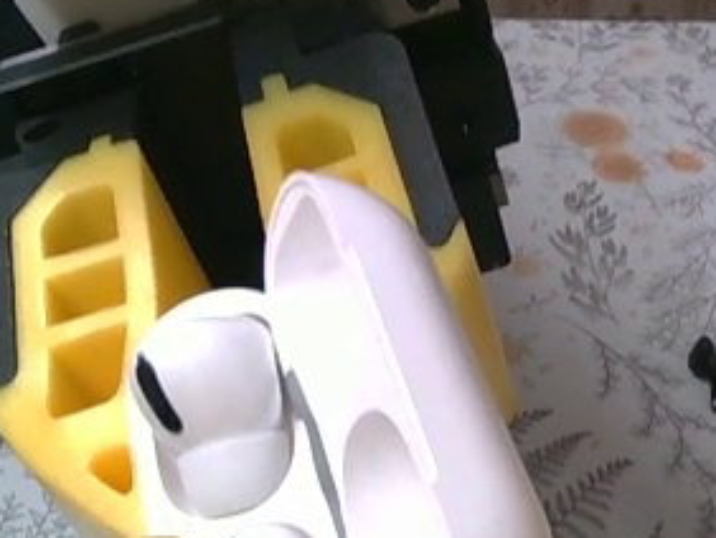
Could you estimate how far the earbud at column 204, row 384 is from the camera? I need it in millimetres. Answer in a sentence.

Seen from the camera, the earbud at column 204, row 384 lies at a depth of 104 mm.

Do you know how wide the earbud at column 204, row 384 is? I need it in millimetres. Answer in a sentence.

The physical width of the earbud at column 204, row 384 comes out to 14 mm.

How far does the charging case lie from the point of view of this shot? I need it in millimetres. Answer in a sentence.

Relative to the camera, the charging case sits at a depth of 94 mm.

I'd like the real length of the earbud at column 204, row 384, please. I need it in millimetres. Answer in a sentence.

The span of the earbud at column 204, row 384 along its longest direction is 21 mm.

